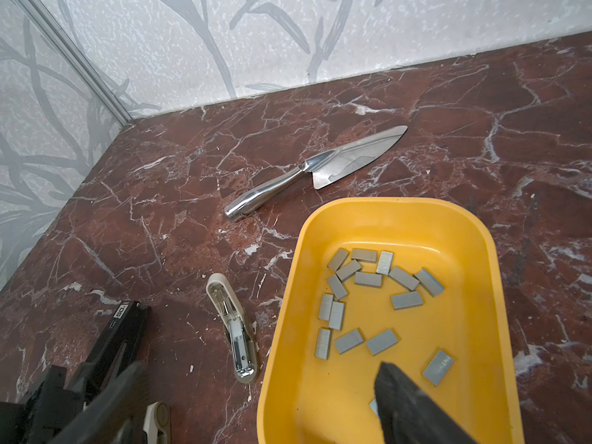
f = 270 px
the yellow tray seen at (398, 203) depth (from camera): 29.5 centimetres
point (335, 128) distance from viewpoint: 47.9 centimetres
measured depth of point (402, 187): 38.0 centimetres
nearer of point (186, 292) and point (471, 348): point (471, 348)
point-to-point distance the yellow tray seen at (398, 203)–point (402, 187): 9.5 centimetres
